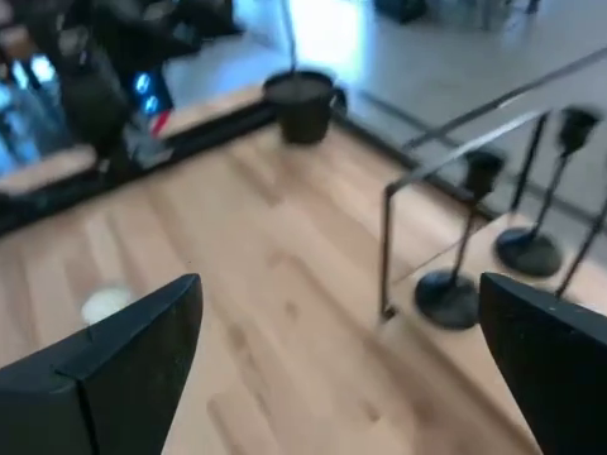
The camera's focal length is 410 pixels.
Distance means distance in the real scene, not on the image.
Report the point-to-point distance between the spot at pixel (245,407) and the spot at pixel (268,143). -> They're about 18.0 in apart.
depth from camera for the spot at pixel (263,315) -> The spot at pixel (263,315) sits about 18.6 in away.
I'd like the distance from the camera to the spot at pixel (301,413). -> Its depth is about 15.4 in.
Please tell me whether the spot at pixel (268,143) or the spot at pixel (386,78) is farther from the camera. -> The spot at pixel (386,78), it's more distant.
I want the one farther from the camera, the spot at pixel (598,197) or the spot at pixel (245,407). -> the spot at pixel (598,197)
